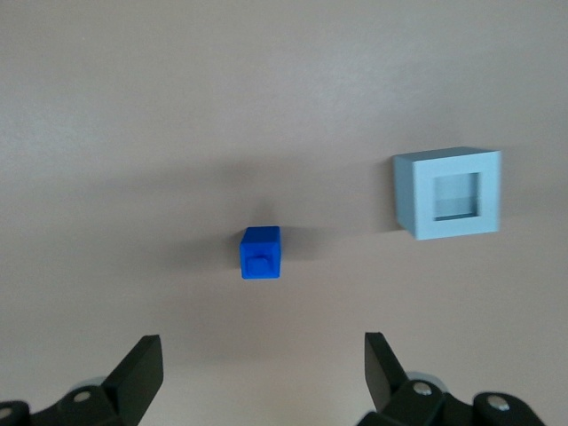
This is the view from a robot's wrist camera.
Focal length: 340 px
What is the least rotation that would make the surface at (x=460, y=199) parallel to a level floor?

4 deg

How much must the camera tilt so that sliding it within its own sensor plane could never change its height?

14 deg

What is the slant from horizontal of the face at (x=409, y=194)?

89 deg

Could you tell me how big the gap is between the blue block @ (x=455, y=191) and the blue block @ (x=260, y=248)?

15 cm

